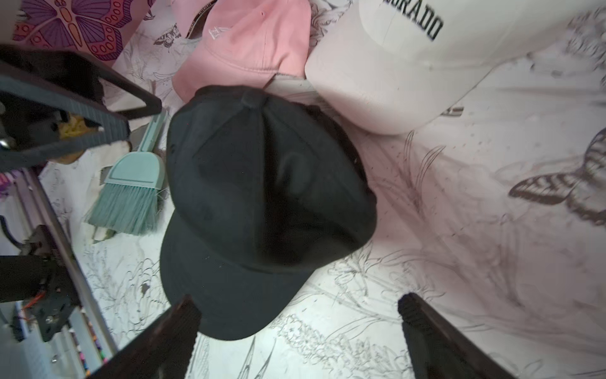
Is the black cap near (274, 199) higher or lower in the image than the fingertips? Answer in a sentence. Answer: The black cap near (274, 199) is higher in the image.
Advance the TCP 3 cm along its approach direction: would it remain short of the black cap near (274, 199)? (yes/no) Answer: Yes.
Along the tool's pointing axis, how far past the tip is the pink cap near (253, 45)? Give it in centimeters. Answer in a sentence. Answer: The along-axis distance from the fingertips to the pink cap near (253, 45) works out to 25.0 cm.
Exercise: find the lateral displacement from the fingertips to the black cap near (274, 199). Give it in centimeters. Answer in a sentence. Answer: For the fingers to line up with the black cap near (274, 199), the hand should shift 1.6 cm left.
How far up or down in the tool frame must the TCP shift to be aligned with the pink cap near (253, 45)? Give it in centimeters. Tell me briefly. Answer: It's 11.6 cm up in the gripper's frame.
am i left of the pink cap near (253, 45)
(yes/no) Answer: No.
